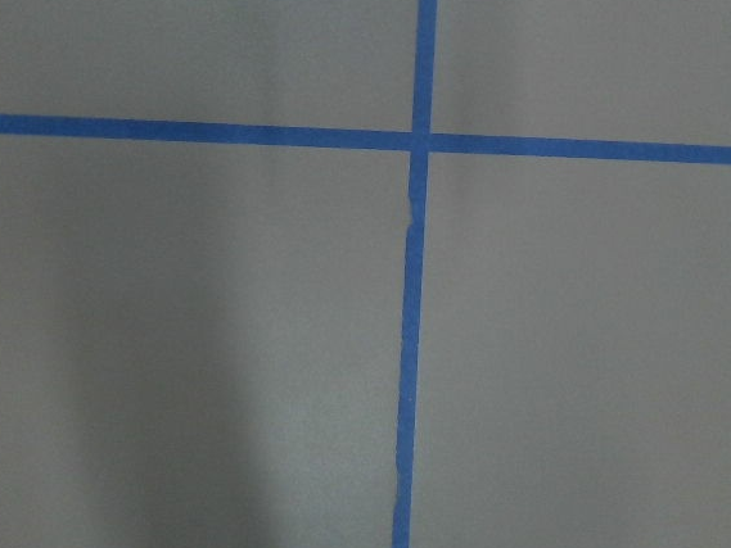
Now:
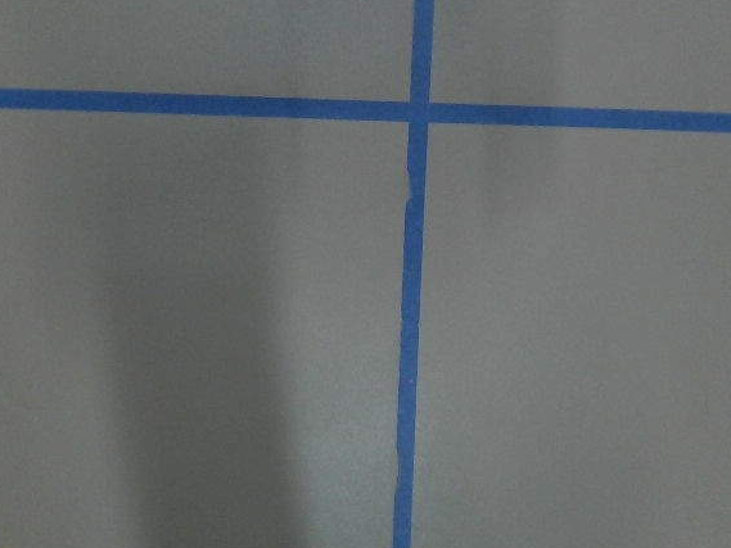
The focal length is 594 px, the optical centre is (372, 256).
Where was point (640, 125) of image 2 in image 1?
[626, 156]
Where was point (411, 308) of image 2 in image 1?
[411, 329]
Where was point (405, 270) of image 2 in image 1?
[405, 292]
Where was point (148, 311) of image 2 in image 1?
[153, 333]
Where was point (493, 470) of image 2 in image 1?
[488, 483]
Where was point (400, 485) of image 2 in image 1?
[398, 500]
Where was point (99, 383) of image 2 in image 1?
[103, 405]
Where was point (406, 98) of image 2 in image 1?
[408, 128]
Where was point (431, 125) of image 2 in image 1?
[431, 154]
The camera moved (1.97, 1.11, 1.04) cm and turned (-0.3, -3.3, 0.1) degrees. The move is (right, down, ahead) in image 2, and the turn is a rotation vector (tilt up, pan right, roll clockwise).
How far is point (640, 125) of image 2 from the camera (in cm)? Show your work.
Match in image 1: (626, 156)
Lens distortion: small
With the camera's turn undone = (626, 156) rotated by (0.3, 3.3, -0.1) degrees = (668, 150)
Shift in x = 668 - 640 = 28 px
Pixels from centre = 668 - 372 = 296 px
Depth = (focal length * move right - pixels from centre * move ahead) / shift = (594 * 1.97 - 296 * 1.04) / 28 = (1170.18 - 307.84) / 28 = 862.34 / 28 = 30.8 cm
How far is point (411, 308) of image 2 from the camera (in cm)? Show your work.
Match in image 1: (411, 329)
Lens distortion: small
With the camera's turn undone = (411, 329) rotated by (0.3, 3.3, -0.1) degrees = (446, 326)
Shift in x = 446 - 411 = 35 px
Pixels from centre = 446 - 372 = 74 px
Depth = (focal length * move right - pixels from centre * move ahead) / shift = (594 * 1.97 - 74 * 1.04) / 35 = (1170.18 - 76.96) / 35 = 1093.22 / 35 = 31.2 cm
